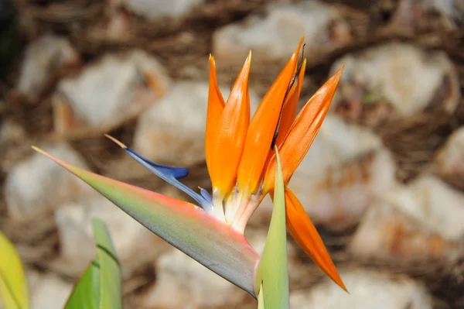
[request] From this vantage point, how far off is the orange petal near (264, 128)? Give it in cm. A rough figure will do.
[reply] 51
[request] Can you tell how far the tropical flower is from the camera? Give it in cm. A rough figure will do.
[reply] 53
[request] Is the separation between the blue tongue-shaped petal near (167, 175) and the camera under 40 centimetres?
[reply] No.
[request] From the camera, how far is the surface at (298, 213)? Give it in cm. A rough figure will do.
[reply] 51
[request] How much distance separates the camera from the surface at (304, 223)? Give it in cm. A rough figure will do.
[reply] 51
